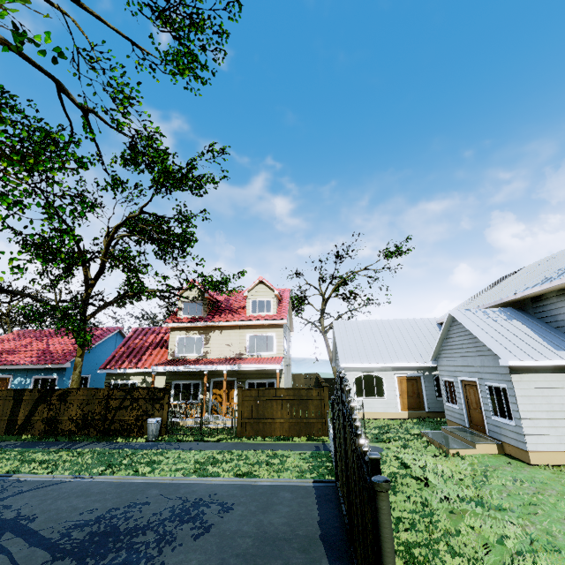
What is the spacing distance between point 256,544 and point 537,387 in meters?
10.6

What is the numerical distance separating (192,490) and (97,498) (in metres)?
2.65

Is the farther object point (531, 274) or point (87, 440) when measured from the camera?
point (531, 274)

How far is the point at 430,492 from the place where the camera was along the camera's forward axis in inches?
312

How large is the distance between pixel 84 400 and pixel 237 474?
10679 millimetres

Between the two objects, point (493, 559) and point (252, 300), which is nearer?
point (493, 559)

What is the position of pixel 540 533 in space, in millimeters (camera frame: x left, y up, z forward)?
(-5327, -5182, 5828)

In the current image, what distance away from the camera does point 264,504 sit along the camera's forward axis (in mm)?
7711

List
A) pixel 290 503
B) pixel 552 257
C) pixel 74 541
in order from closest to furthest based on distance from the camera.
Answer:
pixel 74 541
pixel 290 503
pixel 552 257

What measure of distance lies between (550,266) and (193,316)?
20.9m

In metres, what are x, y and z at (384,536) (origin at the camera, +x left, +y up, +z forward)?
(-1.06, -2.63, 2.93)

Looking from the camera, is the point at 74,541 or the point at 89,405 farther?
the point at 89,405

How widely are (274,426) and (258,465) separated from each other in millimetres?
3678

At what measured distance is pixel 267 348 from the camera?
19.0 m

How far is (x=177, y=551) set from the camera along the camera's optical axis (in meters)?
5.81

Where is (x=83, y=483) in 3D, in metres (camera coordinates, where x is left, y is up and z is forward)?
(6.60, -6.66, 9.37)

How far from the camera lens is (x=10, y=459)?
38.3 ft

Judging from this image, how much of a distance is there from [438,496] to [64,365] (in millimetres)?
23401

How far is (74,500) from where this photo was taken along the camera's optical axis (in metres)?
8.16

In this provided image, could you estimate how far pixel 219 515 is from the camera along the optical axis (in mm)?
7199

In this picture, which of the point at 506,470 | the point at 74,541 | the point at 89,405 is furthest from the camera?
the point at 89,405

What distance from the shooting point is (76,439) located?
14438 mm

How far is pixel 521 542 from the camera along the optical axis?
559cm
